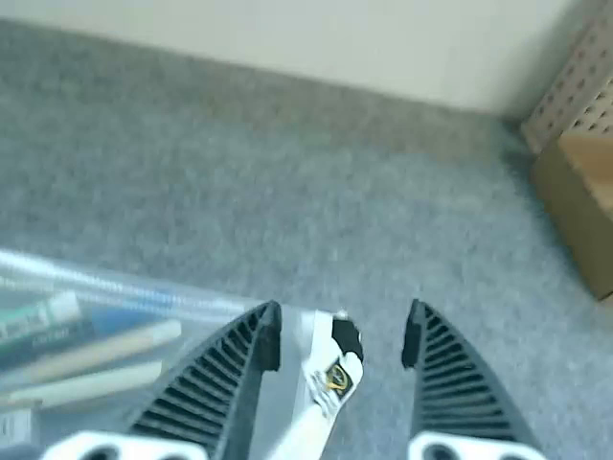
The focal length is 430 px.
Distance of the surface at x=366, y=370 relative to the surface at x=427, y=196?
6.9 in
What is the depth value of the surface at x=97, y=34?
15.9 in
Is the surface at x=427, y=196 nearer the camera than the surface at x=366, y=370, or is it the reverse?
the surface at x=366, y=370
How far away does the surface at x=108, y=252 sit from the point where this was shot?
10.5 in
